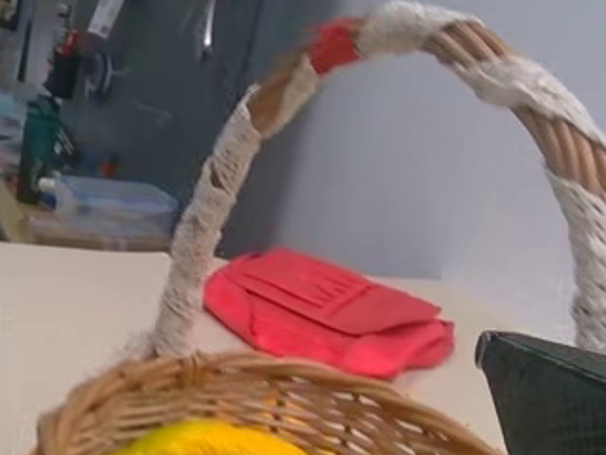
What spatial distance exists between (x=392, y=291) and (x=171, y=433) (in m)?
0.560

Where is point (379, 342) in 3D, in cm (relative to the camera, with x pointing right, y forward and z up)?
(6.8, 68.3, -10.3)

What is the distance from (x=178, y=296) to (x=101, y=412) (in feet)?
0.188

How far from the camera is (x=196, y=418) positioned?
1.089 feet

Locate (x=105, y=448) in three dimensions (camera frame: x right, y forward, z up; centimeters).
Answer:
(-8.0, 29.1, -9.0)

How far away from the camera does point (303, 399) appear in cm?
34.8

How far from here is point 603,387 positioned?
0.079 m

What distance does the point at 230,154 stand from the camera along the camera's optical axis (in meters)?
0.281

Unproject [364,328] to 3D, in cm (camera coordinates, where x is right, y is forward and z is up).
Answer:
(5.7, 71.7, -9.6)

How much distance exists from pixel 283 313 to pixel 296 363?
1.178 feet

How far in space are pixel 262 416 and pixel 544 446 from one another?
0.269 meters

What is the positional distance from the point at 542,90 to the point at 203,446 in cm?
18.5

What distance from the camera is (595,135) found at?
206 millimetres

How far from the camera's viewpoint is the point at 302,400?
1.140 feet

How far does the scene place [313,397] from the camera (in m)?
0.347

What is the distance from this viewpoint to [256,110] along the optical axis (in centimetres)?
27.5

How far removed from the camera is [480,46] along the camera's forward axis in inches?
8.65
